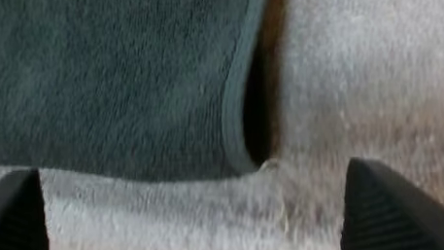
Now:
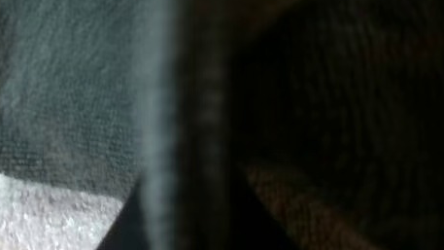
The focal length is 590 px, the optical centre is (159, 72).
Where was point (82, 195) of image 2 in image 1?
[84, 180]
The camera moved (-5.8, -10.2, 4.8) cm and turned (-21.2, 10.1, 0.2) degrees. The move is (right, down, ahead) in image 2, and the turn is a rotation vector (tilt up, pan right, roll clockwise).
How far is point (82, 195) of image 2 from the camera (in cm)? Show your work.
Match in image 1: (84, 180)
Lens distortion: small
With the camera's turn undone = (84, 180) rotated by (21.2, -10.1, -0.2) degrees = (-27, -41)
Disparity in y = -41 − 195 = -236 px
Pixels from centre = -41 − 72 = -113 px
Depth = (focal length × move down − pixels from centre × move ahead) / disparity = (590 × (-10.2) − (-113) × 4.8) / (-236) = (-6018 − (-542.4)) / (-236) = -5475.6 / (-236) = 23.2 cm
